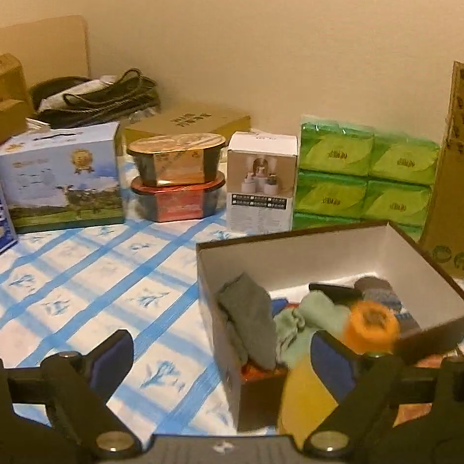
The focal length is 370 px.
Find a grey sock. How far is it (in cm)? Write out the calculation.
Pixel: (249, 314)
Opposite edges: (231, 280), (278, 363)
Apparent size = √((278 − 231)² + (363 − 280)²) = 95 px
Physical size ≈ 13.5 cm
Depth = focal length × physical size ÷ apparent size = 370 × 13.5 ÷ 95 = 52.6 cm
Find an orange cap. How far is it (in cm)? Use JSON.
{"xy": [372, 322], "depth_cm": 19.4}
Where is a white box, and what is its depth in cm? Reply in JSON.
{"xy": [261, 182], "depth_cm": 70.3}
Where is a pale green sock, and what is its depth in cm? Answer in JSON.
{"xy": [310, 314], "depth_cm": 50.0}
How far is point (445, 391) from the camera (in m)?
0.071
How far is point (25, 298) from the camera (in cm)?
59.2
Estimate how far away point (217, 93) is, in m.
1.334
